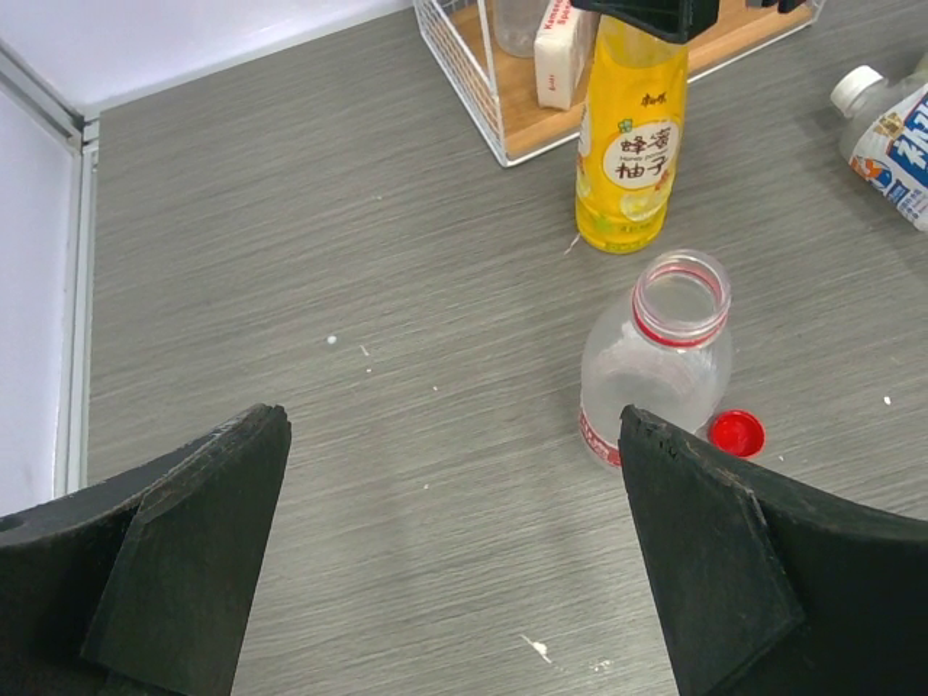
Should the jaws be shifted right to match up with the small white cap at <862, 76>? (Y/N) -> Y.
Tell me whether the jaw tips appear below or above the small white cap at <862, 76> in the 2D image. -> Below.
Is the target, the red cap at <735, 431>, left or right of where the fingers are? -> Right.
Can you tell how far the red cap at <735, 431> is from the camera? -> 37.3 centimeters.
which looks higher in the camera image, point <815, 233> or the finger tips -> Point <815, 233>.
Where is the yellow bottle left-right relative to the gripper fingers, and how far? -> Right by 9.7 centimeters.
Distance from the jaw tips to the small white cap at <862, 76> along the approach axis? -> 33.0 centimeters.
